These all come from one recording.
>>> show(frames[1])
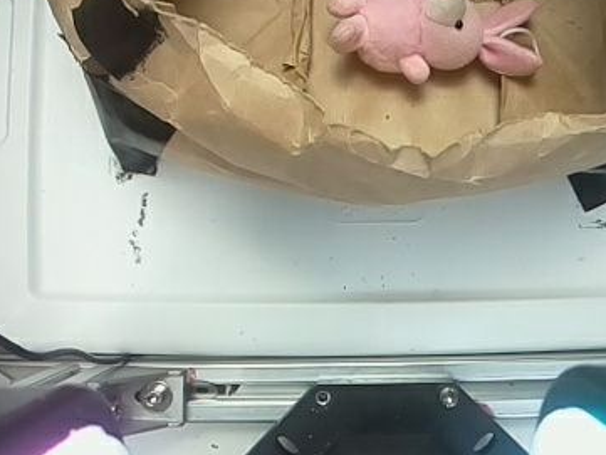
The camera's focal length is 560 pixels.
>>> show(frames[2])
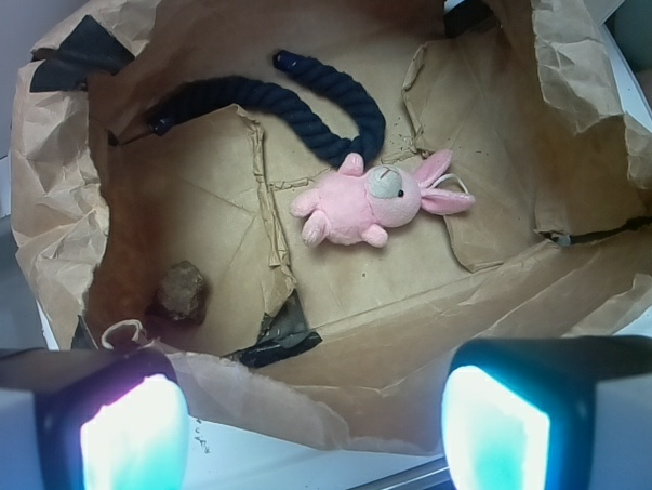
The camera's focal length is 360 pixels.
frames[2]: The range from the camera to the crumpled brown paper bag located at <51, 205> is 12.3 cm.
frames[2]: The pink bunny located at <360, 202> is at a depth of 20.2 cm.
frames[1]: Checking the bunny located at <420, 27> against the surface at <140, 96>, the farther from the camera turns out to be the bunny located at <420, 27>.
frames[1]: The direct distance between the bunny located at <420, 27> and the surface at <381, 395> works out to 17.5 cm.
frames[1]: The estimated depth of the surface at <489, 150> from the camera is 15.3 cm.
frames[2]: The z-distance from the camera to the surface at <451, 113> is 23.6 cm.
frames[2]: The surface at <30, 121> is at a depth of 11.8 cm.
